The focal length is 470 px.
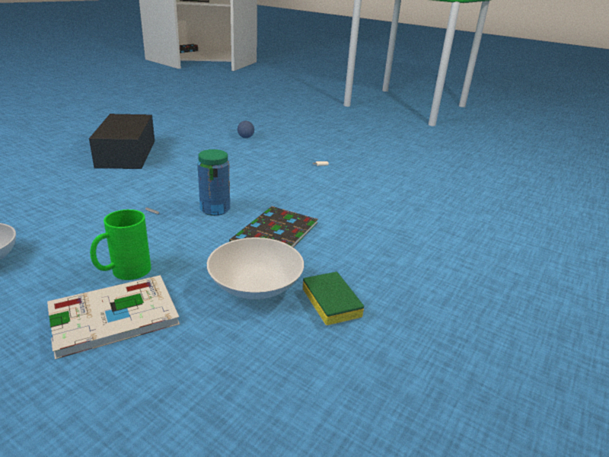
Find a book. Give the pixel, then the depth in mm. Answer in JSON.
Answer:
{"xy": [278, 226], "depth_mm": 1037}

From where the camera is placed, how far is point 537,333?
0.792m

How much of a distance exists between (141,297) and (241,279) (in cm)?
18.0

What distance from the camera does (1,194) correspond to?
43.85 inches

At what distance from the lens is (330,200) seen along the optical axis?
118.9 centimetres

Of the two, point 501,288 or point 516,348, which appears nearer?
point 516,348

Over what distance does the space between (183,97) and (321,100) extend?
58.5cm

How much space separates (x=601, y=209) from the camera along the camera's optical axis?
4.056 ft

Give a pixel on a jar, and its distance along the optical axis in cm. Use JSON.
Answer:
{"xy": [214, 182], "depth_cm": 103.7}

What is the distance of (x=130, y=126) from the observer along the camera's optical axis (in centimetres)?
133.6

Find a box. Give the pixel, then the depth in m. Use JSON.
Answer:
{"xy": [122, 142], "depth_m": 1.248}

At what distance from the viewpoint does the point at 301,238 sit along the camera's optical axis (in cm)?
101.5

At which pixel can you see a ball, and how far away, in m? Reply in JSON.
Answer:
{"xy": [246, 129], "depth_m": 1.524}

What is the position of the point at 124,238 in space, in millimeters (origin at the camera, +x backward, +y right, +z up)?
(-811, -312, -18)

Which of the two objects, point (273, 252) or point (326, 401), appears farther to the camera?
point (273, 252)

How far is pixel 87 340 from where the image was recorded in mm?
695

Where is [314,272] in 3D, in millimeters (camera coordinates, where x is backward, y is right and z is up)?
(-911, 20, -85)

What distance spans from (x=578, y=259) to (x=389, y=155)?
0.654 m

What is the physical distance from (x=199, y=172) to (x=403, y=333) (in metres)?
0.561

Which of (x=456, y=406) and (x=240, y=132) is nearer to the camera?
(x=456, y=406)

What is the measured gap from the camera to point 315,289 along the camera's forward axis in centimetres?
82.0
